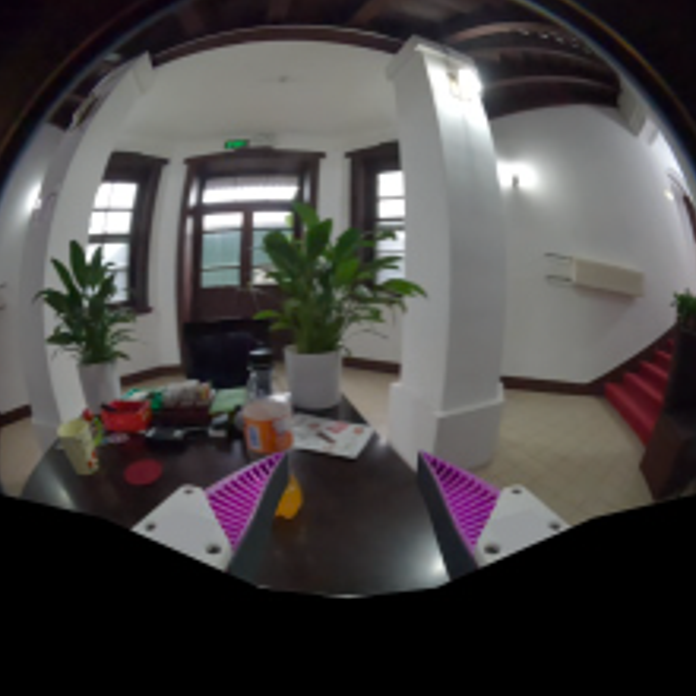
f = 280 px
range to the large potted plant at (321, 295) (meters): 0.77
range to the white pillar at (447, 248) (meters): 1.19
range to the point at (232, 292) (meters): 3.52
range to the point at (387, 140) (meters): 2.87
